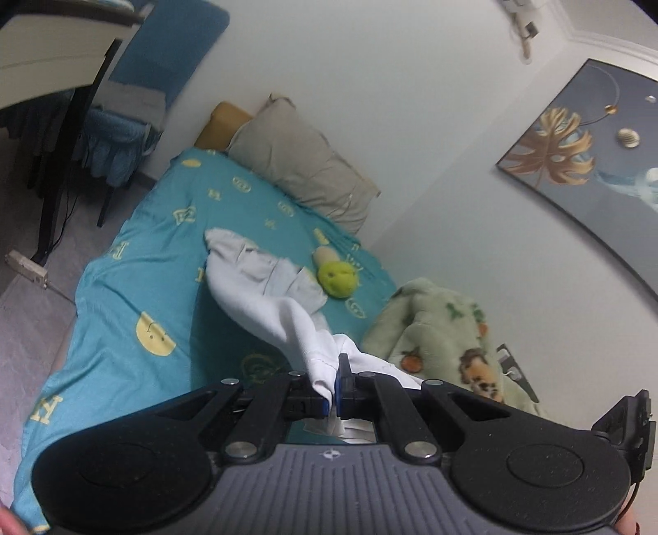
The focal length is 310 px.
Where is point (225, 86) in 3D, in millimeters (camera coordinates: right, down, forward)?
(-461, -871, 1058)

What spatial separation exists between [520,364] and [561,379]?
16.6 centimetres

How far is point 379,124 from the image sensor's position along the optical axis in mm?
1315

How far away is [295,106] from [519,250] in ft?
3.625

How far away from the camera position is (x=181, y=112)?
42.57 inches

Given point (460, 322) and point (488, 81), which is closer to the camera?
point (460, 322)

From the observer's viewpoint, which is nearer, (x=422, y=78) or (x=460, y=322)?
(x=460, y=322)

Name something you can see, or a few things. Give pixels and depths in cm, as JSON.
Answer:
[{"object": "green toy", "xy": [338, 279], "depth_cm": 90.8}, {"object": "teal bedsheet", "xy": [136, 255], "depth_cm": 48.0}]

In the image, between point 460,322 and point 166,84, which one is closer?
point 460,322

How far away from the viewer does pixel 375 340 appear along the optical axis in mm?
700

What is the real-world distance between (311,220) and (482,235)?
73.7 centimetres

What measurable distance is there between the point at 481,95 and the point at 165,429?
1.809 meters

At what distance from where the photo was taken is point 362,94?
1201 millimetres

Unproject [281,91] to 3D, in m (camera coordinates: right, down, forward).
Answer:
(-0.225, -0.855, 1.130)

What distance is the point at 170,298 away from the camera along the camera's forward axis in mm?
479

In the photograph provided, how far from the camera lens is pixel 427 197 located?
61.30 inches

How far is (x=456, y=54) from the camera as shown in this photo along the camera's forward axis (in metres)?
1.106

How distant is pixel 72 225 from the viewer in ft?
2.623
